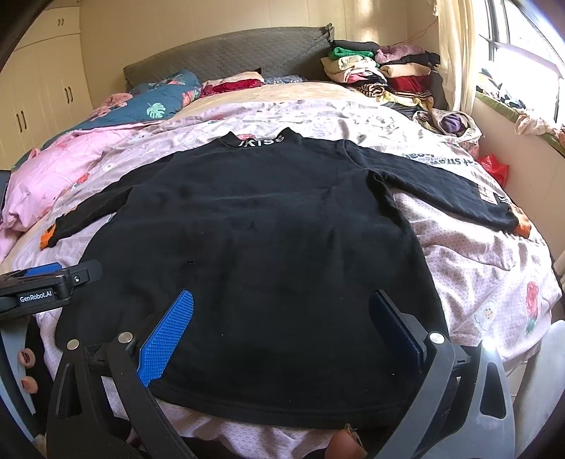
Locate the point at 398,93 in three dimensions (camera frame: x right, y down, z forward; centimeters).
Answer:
(90.8, -106.4, 123.7)

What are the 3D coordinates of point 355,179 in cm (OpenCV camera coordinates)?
(10.0, -7.0, 27.3)

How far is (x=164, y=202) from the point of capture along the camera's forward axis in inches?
11.39

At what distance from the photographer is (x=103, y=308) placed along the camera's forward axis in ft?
0.543

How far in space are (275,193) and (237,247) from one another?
0.101 metres

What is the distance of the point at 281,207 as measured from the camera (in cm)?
25.1

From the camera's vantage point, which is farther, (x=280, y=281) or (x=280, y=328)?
(x=280, y=281)

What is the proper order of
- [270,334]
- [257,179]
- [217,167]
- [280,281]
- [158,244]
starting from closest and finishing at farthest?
1. [270,334]
2. [280,281]
3. [158,244]
4. [257,179]
5. [217,167]

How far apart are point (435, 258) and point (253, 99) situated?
111.2 centimetres

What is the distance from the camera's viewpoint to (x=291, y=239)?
0.699ft

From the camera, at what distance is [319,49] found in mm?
1452

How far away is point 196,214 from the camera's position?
255 mm

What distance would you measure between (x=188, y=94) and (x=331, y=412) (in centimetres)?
159.0

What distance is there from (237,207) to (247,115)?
51.7cm

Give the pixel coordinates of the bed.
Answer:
(477, 268)

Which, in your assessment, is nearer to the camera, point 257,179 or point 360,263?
point 360,263

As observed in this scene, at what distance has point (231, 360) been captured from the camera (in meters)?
0.140

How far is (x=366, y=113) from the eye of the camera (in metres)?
0.601
